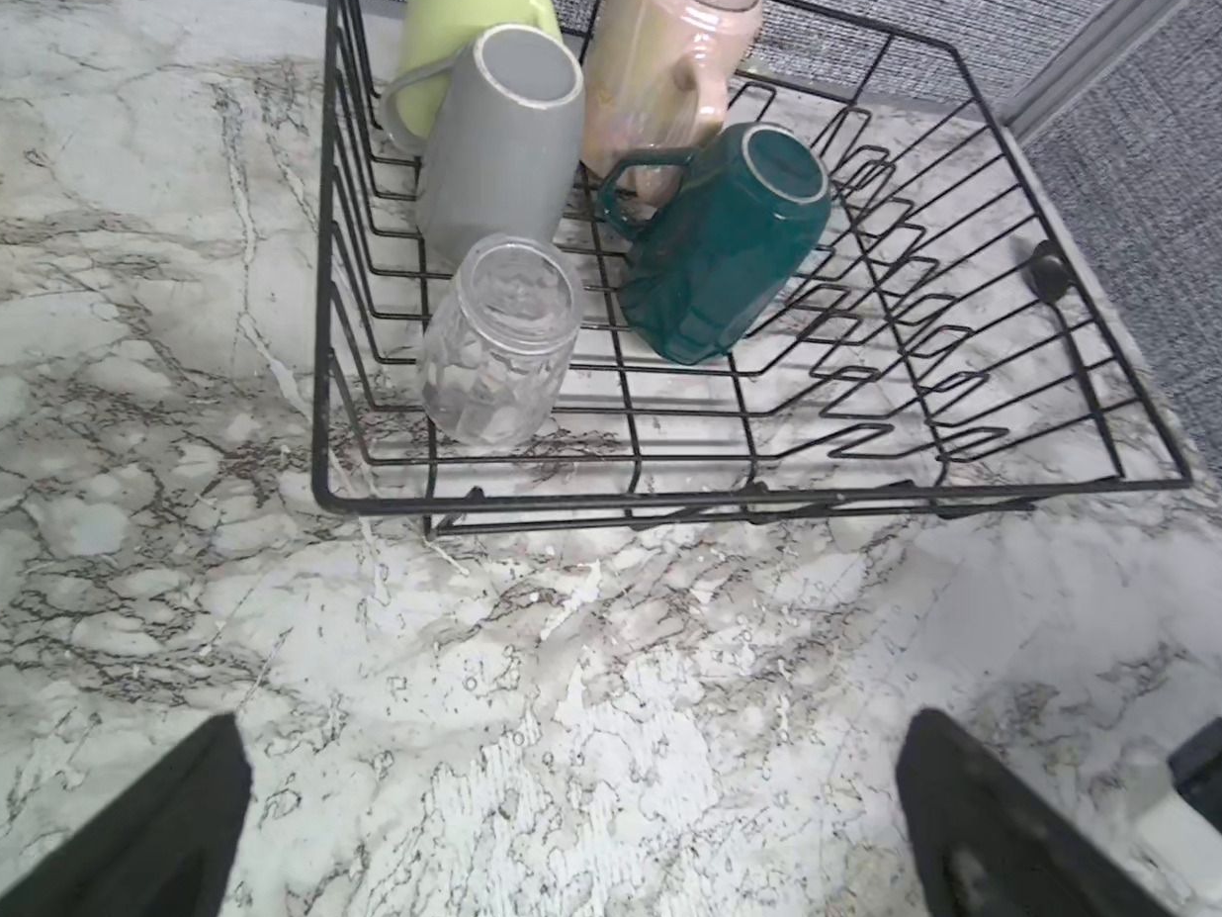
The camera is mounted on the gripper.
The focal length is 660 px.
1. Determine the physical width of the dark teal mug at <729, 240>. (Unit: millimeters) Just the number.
109
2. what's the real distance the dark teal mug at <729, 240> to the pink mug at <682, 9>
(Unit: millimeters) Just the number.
119
